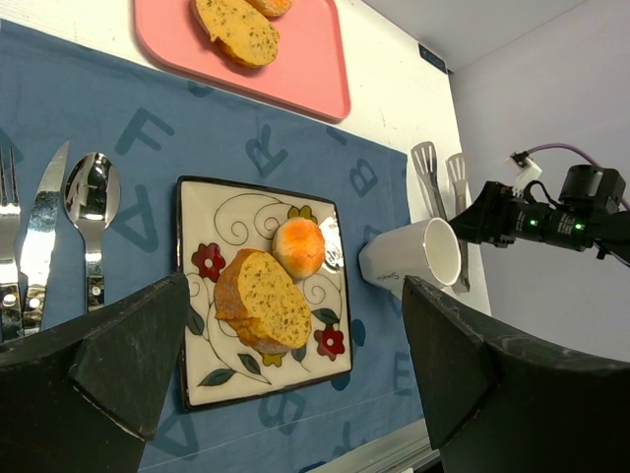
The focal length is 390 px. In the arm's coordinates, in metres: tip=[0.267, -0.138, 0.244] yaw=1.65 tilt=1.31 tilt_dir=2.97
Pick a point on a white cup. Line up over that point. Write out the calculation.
White cup: pixel (423, 248)
Going straight down, the gripper lands at: (109, 327)
Error right in the image ~ 0.284 m
Error up in the image ~ 0.099 m
Image right, in the arm's axes = (cos(yaw), sin(yaw)) = (cos(1.65), sin(1.65)) = (-0.079, 0.997)
Image up, in the arm's axes = (-sin(yaw), cos(yaw)) = (-0.997, -0.079)
Move = error right * image right + error up * image up = 0.284 * (-0.079, 0.997) + 0.099 * (-0.997, -0.079) = (-0.121, 0.275) m
Goal = tip + move = (0.267, -0.138) + (-0.121, 0.275) = (0.146, 0.137) m
Length of the move = sqrt((-0.121)**2 + 0.275**2) = 0.300 m
Lined up to begin with (within 0.02 m)? 0.300 >= 0.02, so no
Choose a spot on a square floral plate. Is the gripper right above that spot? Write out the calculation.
Square floral plate: pixel (226, 217)
Going straight down, the gripper lands at: (109, 327)
Error right in the image ~ 0.090 m
Error up in the image ~ 0.115 m
Image right, in the arm's axes = (cos(yaw), sin(yaw)) = (cos(1.65), sin(1.65)) = (-0.079, 0.997)
Image up, in the arm's axes = (-sin(yaw), cos(yaw)) = (-0.997, -0.079)
Move = error right * image right + error up * image up = 0.090 * (-0.079, 0.997) + 0.115 * (-0.997, -0.079) = (-0.122, 0.081) m
Goal = tip + move = (0.267, -0.138) + (-0.122, 0.081) = (0.145, -0.057) m
Length of the move = sqrt((-0.122)**2 + 0.081**2) = 0.146 m
Lined up (within 0.02 m)? 0.146 >= 0.02, so no
